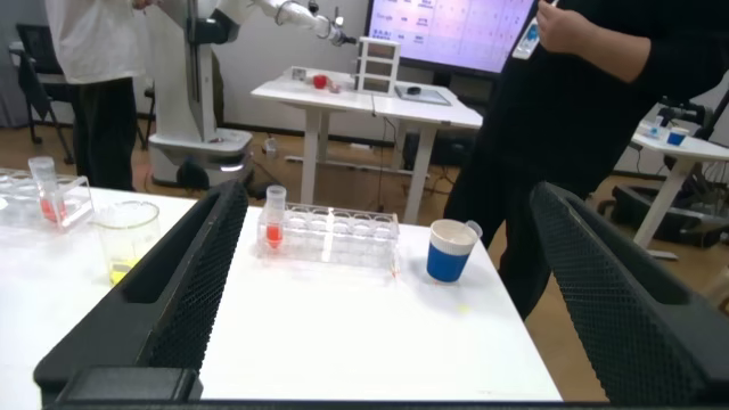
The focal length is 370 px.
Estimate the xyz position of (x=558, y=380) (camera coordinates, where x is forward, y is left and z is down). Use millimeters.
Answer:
(1362, -734, 640)

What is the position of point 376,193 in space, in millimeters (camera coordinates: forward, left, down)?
(2662, -108, -113)

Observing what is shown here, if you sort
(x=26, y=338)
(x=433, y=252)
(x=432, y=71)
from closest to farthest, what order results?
(x=26, y=338)
(x=433, y=252)
(x=432, y=71)

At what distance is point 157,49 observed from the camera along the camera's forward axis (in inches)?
79.34

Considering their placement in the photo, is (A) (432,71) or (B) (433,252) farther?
(A) (432,71)

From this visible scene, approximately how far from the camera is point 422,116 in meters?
1.794

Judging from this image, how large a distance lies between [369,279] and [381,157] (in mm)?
2809

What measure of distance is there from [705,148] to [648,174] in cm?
219.8

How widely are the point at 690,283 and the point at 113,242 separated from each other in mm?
2752

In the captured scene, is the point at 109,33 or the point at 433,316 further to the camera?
the point at 109,33

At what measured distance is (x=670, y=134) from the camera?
1990 mm

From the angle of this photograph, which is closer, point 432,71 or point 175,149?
point 175,149

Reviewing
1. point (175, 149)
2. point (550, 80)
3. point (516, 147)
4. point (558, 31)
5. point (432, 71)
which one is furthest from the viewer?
point (432, 71)

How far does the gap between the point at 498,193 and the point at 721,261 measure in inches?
89.30

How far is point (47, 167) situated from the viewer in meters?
0.592

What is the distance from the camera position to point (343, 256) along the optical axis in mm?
649

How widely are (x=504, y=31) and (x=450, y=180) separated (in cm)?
122.6

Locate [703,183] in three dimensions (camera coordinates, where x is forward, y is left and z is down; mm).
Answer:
(2574, -2406, -175)

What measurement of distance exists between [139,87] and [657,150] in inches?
146.16

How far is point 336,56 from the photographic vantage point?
3.291m

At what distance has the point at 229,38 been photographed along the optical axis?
211.2 centimetres

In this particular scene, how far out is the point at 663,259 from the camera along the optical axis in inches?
89.83

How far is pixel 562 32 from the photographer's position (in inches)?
30.78
